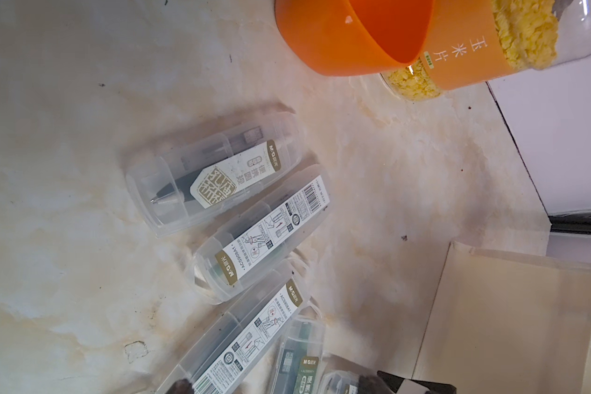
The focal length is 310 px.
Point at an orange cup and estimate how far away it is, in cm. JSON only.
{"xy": [348, 21], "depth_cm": 19.3}
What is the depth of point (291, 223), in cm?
24.1
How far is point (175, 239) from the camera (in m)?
0.207
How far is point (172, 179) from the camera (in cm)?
19.0
